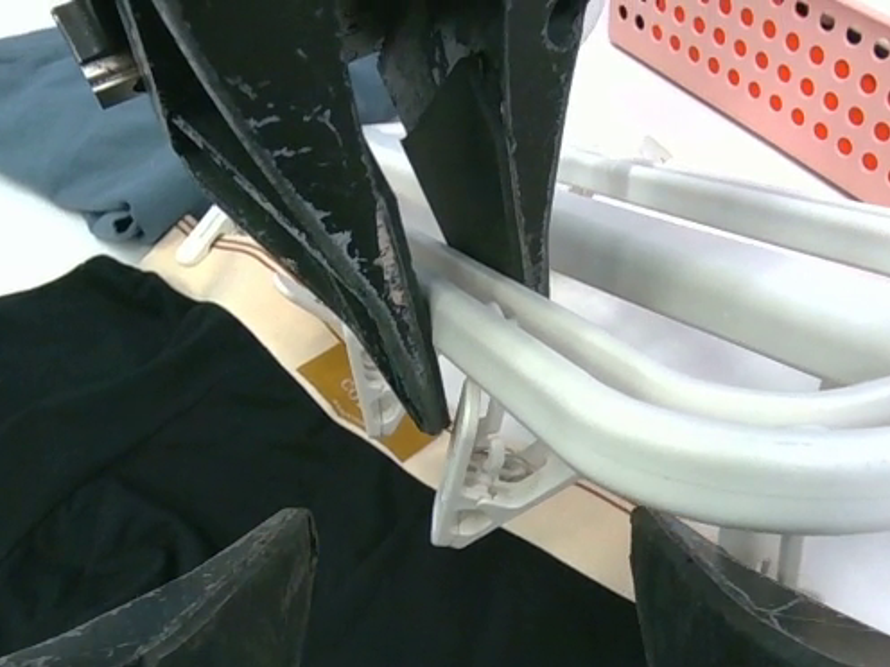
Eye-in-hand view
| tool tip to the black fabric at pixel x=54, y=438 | 20.6 cm |
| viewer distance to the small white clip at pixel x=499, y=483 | 18.2 cm |
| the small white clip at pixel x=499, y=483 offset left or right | right by 0.7 cm |
